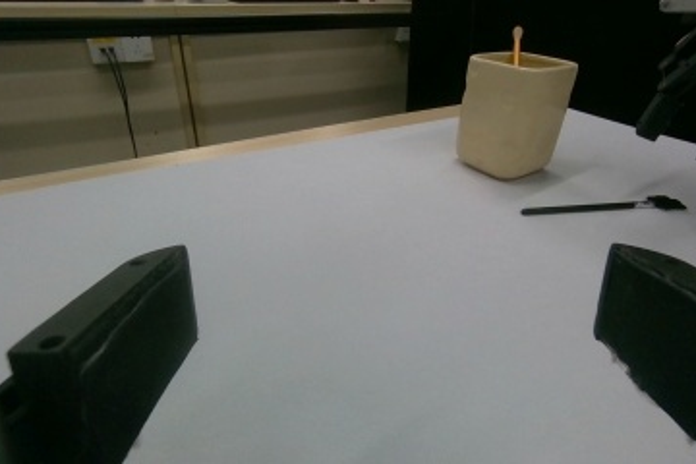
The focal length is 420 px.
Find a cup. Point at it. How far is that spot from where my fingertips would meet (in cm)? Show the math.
Where the fingertips would meet: pixel (391, 256), depth: about 11.2 cm
Cup: pixel (515, 97), depth: about 38.0 cm
Forward = object depth - fingertip depth = 38.0 - 11.2 = 26.8 cm
Right of the fingertips: about 13.9 cm
Down from the fingertips: about -12.9 cm
Total distance = sqrt(forward^2 + right^2 + down^2) = sqrt(26.8^2 + 13.9^2 + (-12.9)^2) = 32.8 cm
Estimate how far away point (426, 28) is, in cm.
137.6
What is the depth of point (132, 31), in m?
0.932
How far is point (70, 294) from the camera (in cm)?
25.8
